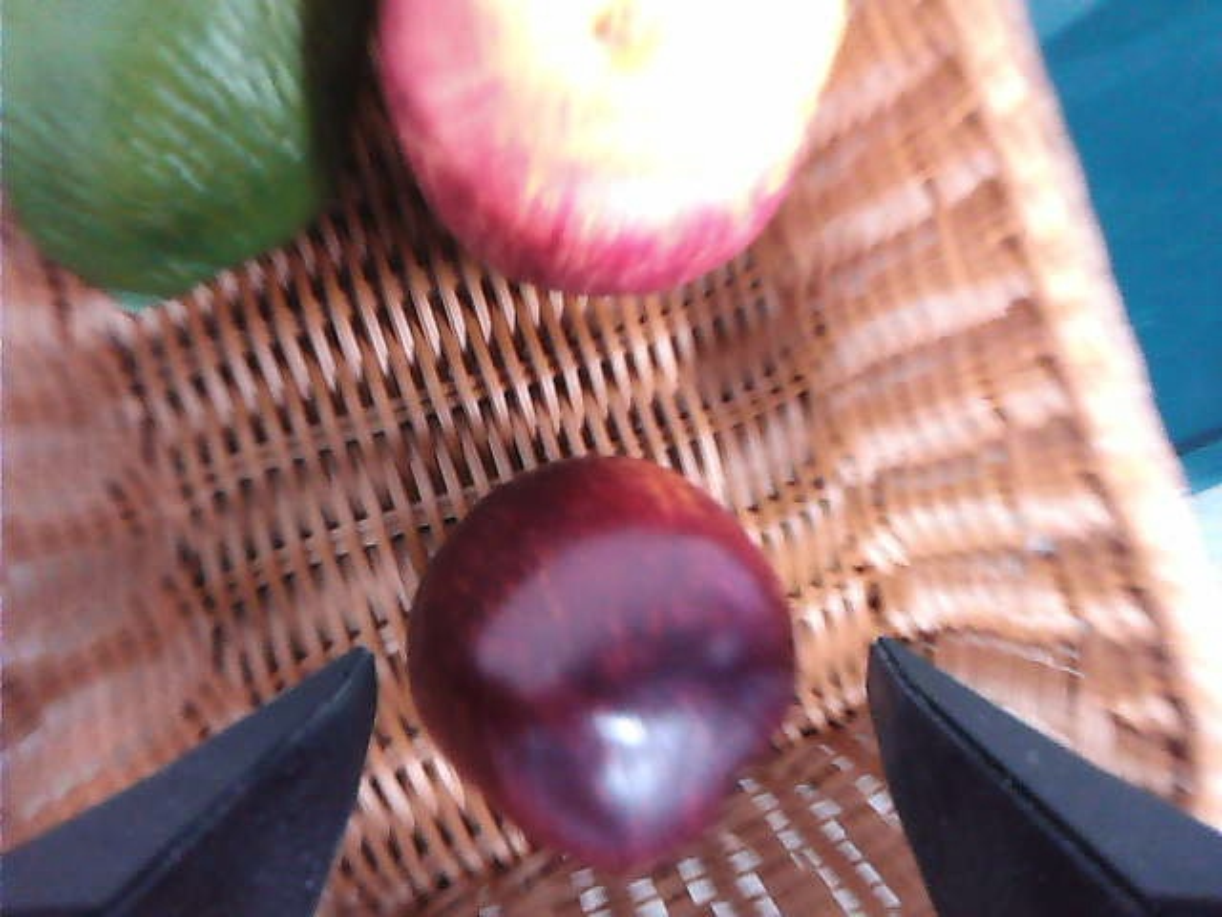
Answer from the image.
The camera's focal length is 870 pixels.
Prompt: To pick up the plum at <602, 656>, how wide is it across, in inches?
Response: around 2.2 in

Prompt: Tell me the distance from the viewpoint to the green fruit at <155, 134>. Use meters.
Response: around 0.127 m

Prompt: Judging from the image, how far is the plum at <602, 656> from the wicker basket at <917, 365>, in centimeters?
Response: around 8.6 cm

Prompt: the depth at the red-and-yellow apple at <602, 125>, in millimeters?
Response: around 120 mm

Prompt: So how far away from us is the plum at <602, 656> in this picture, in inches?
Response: around 4.7 in

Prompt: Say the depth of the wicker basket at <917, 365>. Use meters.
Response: around 0.164 m

